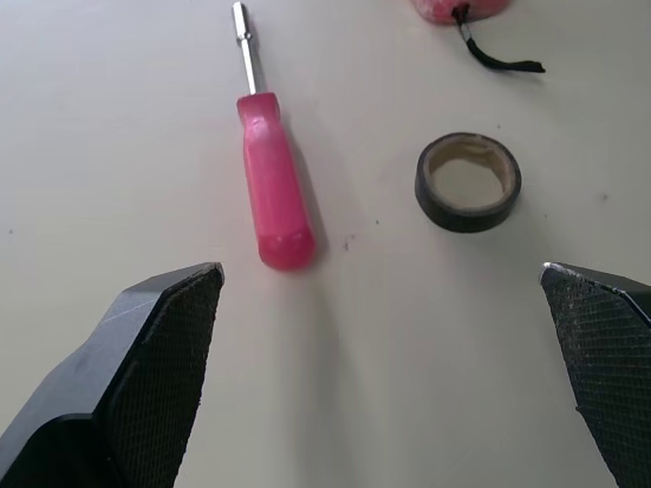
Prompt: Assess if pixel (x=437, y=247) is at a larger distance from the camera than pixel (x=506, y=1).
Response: no

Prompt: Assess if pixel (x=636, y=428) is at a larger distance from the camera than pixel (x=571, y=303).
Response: no

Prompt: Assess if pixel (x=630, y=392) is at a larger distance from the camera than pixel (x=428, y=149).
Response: no

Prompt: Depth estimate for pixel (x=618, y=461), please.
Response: 7.3 cm

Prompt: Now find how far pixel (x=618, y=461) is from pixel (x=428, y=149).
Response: 13.5 cm

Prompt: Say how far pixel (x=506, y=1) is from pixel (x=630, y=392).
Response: 23.8 cm

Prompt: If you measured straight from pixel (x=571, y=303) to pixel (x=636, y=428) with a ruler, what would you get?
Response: 2.7 cm

